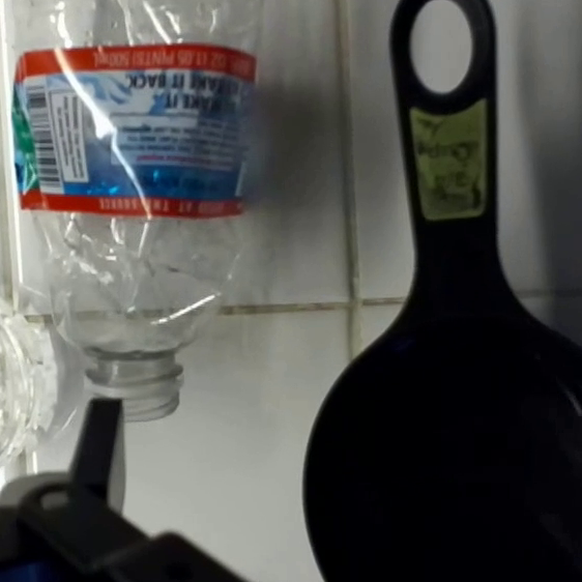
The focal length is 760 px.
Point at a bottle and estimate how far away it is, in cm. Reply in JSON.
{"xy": [137, 21], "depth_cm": 18.6}
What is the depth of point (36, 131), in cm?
20.1
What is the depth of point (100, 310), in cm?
20.6
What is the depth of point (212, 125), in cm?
18.4
